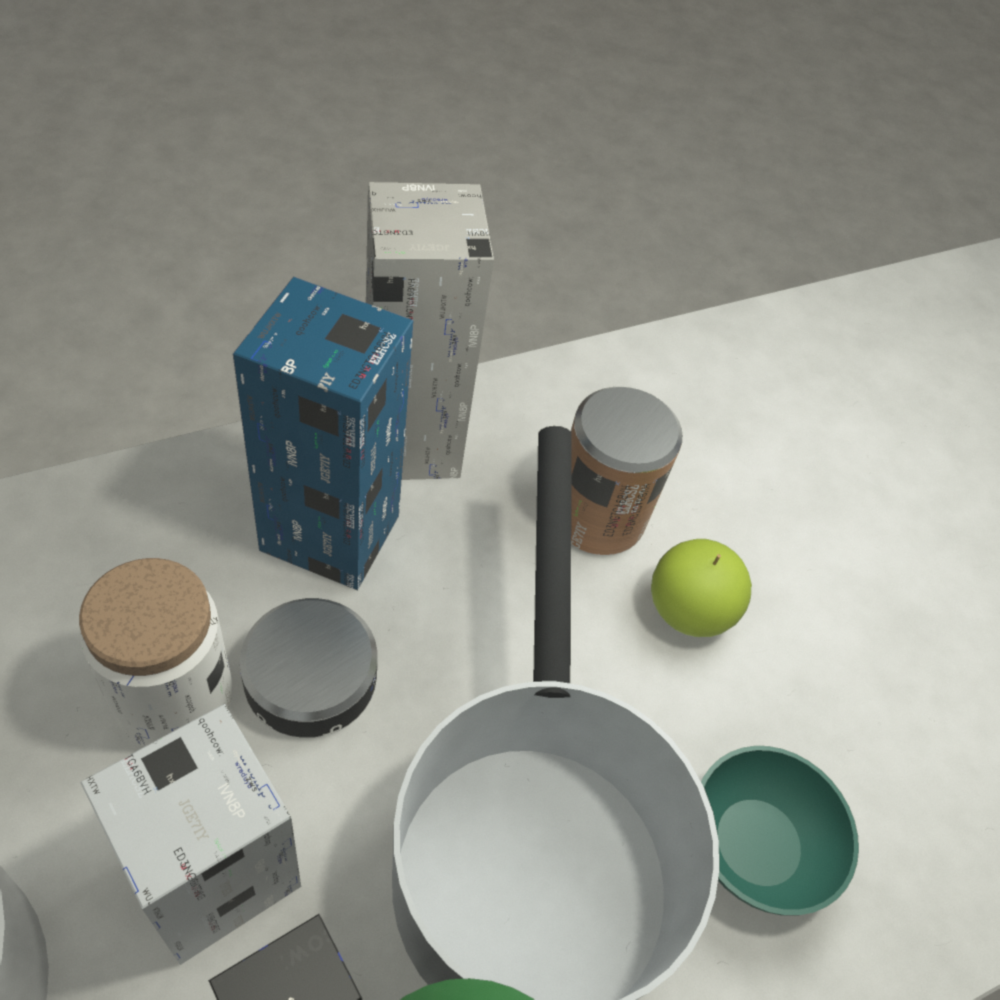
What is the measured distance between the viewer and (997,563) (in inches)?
30.49

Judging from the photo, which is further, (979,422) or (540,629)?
(979,422)

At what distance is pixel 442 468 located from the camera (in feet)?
2.44

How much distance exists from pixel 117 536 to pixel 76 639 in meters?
0.08

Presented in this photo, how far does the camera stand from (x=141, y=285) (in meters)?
1.72

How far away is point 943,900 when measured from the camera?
2.019 ft

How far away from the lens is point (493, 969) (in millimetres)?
557

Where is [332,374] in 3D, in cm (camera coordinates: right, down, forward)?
(-9.0, -6.8, 53.7)

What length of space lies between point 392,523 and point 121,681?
0.24 meters

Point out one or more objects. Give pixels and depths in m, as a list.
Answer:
- box (197, 832): 0.462 m
- can (309, 667): 0.615 m

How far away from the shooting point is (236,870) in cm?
48.1

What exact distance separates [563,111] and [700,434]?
158.1 centimetres

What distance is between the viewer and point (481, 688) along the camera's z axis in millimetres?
659

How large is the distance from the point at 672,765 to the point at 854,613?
0.25m

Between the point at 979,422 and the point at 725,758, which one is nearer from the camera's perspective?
the point at 725,758

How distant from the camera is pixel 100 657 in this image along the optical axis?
520 mm

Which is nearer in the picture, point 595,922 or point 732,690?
point 595,922

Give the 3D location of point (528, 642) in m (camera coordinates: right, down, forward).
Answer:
(0.020, 0.098, 0.684)
